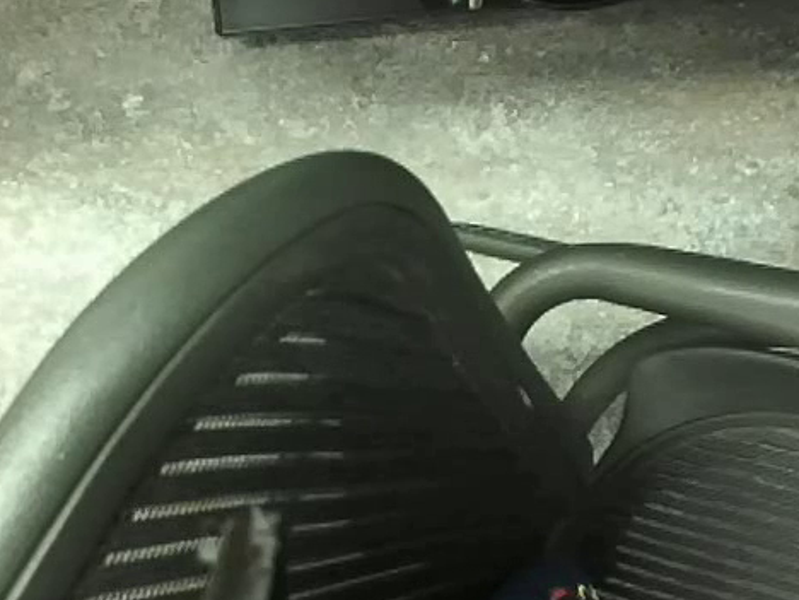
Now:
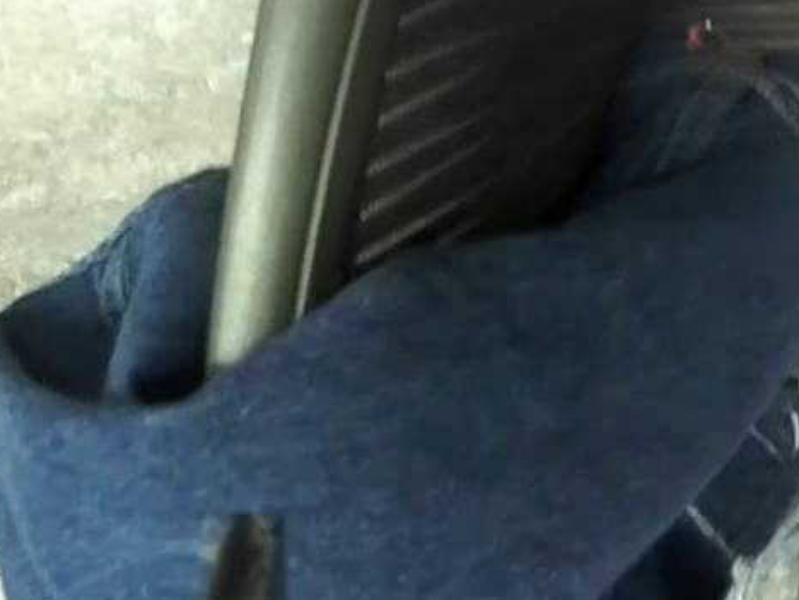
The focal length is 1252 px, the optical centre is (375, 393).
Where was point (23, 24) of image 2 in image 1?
[36, 363]
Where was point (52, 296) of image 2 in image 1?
out of view
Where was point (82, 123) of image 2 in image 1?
hidden
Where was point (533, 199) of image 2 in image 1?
out of view
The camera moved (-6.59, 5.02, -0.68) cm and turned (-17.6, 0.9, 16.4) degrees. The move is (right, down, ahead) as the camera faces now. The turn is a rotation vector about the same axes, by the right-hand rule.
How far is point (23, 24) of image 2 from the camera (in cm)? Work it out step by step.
In image 1: (36, 363)
Lens distortion: small
Corrected for the turn = (36, 363) rotated by (17.6, -0.9, -16.4) degrees = (-52, 75)
Shift in x = -52 - 23 = -75 px
Pixels from centre = -52 - 375 = -427 px
Depth = (focal length × move right - pixels from centre × move ahead) / shift = (1252 × (-6.59) - (-427) × (-0.68)) / (-75) = (-8250.68 - 290.36) / (-75) = -8541.04 / (-75) = 113.9 cm
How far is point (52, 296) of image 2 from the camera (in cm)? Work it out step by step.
In image 1: out of view, so can't triangulate
Estimated depth ≈ 41.0 cm
